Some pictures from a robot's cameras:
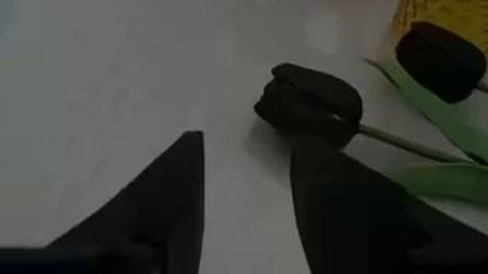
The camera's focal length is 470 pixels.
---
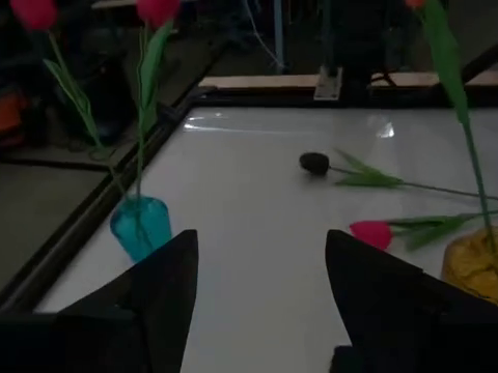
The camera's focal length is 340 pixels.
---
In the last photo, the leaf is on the left.
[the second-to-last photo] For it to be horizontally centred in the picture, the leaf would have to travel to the left.
